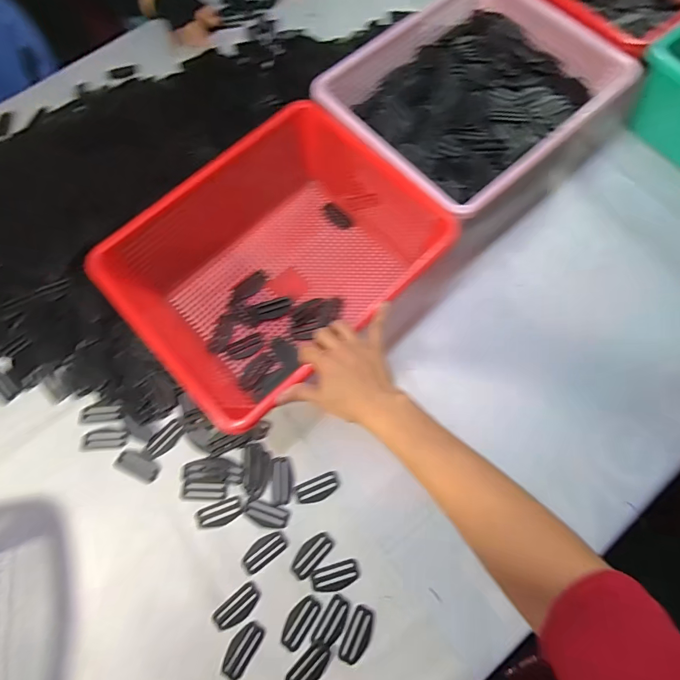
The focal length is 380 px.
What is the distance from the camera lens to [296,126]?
56.7 centimetres

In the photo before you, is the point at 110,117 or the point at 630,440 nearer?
the point at 630,440

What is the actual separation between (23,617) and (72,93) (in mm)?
908

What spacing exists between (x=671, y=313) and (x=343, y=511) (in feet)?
1.812

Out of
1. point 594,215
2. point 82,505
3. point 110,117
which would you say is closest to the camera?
point 82,505

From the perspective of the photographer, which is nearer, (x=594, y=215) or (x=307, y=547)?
(x=307, y=547)

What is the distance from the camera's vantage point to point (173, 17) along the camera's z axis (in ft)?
2.738

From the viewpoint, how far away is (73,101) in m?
0.767

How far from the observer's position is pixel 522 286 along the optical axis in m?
0.606

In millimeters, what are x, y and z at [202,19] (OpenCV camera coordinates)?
(-275, -641, 762)

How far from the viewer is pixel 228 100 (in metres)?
0.736

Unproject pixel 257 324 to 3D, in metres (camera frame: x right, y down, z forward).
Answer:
(-0.126, -0.023, 0.583)

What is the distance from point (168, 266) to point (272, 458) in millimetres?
309

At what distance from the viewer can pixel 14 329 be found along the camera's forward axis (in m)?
0.590

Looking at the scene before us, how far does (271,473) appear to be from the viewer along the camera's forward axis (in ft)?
1.687

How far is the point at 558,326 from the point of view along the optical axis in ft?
1.899

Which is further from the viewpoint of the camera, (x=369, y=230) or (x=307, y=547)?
(x=369, y=230)

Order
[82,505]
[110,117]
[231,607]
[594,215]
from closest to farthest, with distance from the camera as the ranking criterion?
[231,607], [82,505], [594,215], [110,117]

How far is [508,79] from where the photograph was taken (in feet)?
2.014

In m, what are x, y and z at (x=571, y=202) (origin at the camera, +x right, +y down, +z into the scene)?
(0.372, -0.222, 0.613)

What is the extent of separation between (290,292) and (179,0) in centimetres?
74.3

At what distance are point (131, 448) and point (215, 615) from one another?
24.1cm

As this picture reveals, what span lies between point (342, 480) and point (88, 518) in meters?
0.343
